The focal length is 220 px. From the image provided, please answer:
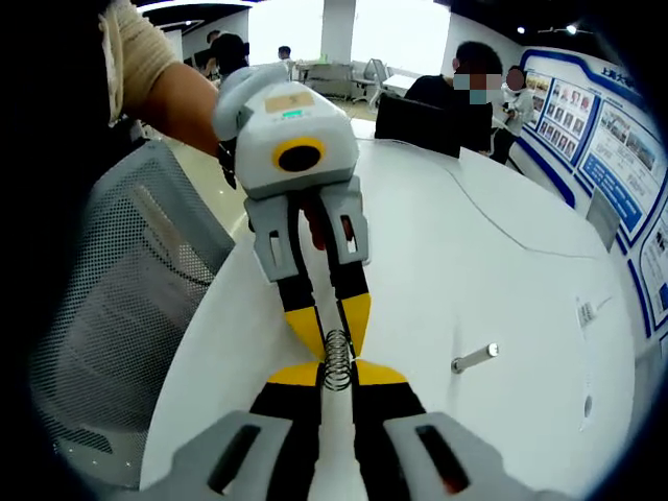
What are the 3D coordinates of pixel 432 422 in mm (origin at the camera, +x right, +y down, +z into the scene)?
(29, 50, 49)

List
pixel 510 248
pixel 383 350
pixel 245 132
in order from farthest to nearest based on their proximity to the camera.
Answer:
pixel 510 248, pixel 383 350, pixel 245 132

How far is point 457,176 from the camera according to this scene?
39.5 cm

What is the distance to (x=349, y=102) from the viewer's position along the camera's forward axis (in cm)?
346.0

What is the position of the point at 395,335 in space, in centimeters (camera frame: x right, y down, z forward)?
(5.4, 7.3, 19.5)

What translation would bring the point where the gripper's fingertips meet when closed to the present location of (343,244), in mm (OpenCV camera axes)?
(0, -71, 22)

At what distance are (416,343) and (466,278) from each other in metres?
0.112

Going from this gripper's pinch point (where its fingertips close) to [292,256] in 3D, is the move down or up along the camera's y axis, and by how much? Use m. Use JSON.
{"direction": "up", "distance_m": 0.063}

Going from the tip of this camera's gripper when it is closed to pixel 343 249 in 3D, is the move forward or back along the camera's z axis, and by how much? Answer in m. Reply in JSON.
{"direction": "forward", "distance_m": 0.021}

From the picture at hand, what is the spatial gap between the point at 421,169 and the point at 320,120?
0.366m

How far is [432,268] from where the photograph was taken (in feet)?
0.803

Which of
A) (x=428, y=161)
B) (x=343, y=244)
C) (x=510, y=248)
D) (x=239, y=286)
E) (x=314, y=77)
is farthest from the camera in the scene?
(x=314, y=77)

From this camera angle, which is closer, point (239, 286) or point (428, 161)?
point (239, 286)

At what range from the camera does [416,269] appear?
24.3cm

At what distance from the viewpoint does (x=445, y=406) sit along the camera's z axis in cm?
15.1

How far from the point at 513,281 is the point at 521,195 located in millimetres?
336

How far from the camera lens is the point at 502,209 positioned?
1.136 feet

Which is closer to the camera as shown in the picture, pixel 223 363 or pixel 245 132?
pixel 245 132

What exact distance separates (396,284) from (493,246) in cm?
18.8

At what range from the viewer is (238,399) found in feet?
0.483

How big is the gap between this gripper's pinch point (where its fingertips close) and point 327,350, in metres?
0.016

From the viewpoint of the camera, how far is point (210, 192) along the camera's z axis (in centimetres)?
159.1

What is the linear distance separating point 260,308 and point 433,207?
0.940ft

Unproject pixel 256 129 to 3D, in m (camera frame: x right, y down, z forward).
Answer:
(-0.038, -0.060, 0.085)

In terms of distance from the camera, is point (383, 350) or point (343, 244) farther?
point (383, 350)

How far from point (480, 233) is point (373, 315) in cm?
23.0

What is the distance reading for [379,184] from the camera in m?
0.342
